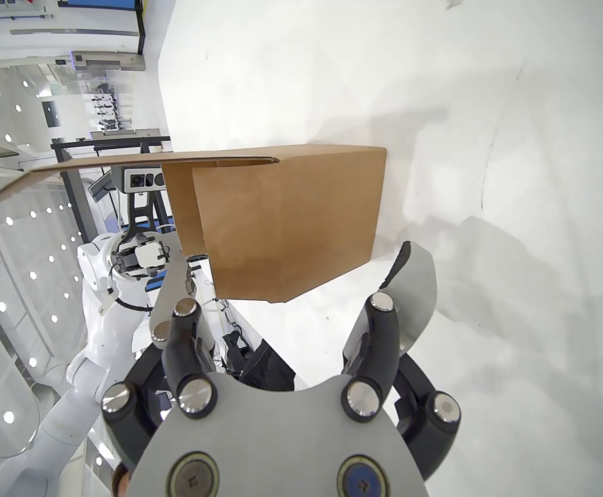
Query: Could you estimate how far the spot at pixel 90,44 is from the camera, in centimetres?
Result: 238.0 cm
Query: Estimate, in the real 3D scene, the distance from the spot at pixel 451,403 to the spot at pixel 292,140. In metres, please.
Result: 0.207 m
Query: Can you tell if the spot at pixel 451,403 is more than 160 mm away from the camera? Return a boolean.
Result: false
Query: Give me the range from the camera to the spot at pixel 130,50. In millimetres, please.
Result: 2709 mm
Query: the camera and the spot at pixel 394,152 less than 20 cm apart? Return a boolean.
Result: true
